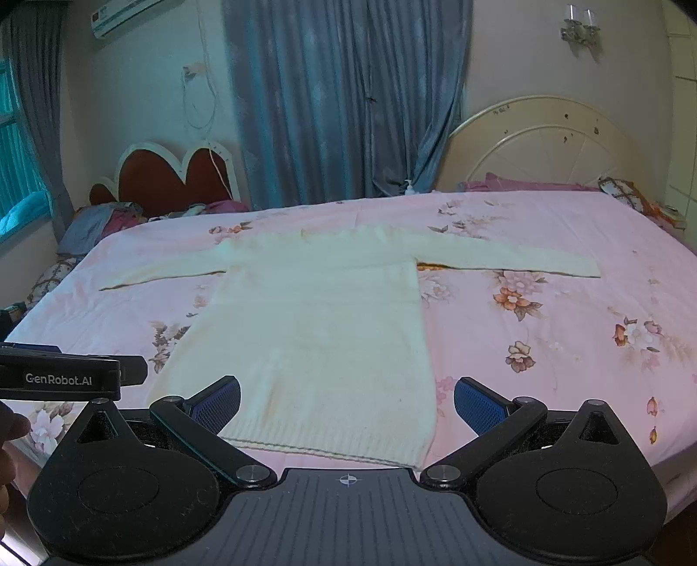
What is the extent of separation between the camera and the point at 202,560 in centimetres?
3.3

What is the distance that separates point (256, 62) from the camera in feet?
4.723

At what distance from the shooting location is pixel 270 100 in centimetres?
157.8

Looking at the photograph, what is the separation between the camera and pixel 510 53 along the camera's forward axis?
4.372ft

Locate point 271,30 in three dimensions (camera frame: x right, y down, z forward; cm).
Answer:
(-44.0, -153.6, 133.5)

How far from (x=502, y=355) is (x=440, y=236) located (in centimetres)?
36.8

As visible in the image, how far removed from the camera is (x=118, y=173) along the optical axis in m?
1.850

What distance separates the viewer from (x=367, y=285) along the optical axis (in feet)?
1.773

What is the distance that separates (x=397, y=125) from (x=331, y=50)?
1.948ft

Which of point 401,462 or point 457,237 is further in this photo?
point 457,237

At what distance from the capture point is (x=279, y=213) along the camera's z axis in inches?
34.55

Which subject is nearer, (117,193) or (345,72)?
(345,72)

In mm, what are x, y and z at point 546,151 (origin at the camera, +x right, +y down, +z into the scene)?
(1252, -941, 1624)

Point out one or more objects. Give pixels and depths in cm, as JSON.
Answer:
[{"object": "cream knitted sweater", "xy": [313, 322], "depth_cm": 47.2}, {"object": "pink floral bed sheet", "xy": [566, 331], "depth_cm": 38.7}]

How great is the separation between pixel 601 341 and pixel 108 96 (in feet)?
9.651

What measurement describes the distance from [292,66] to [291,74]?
5.0 centimetres

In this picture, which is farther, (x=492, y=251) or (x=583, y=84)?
(x=583, y=84)

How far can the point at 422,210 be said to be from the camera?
0.805m
